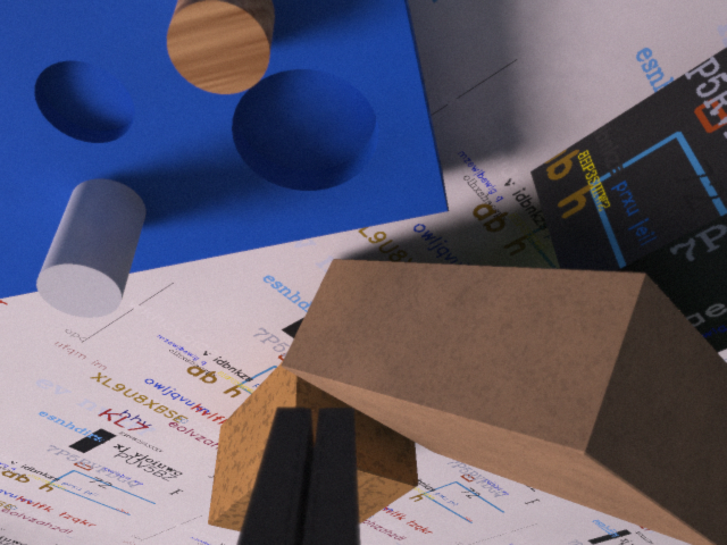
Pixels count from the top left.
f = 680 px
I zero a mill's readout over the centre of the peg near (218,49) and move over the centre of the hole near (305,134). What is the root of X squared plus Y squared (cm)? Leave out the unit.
4.3
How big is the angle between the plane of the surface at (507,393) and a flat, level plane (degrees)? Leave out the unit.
90
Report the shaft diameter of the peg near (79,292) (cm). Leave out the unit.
2.4
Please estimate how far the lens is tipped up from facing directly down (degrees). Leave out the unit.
47
